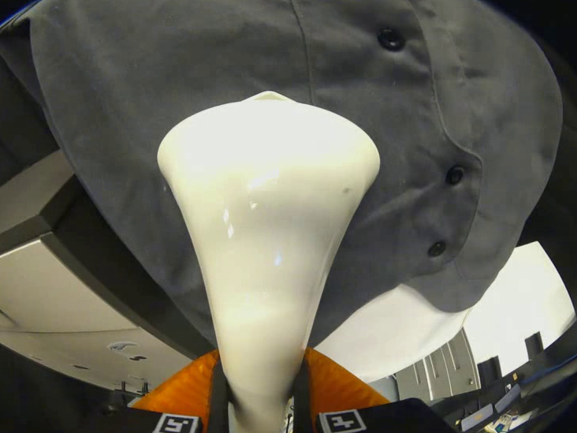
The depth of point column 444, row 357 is 0.551 m.
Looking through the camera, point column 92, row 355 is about 0.275 m away.
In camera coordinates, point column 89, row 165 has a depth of 0.116 m.
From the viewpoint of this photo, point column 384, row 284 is 0.202 m away.
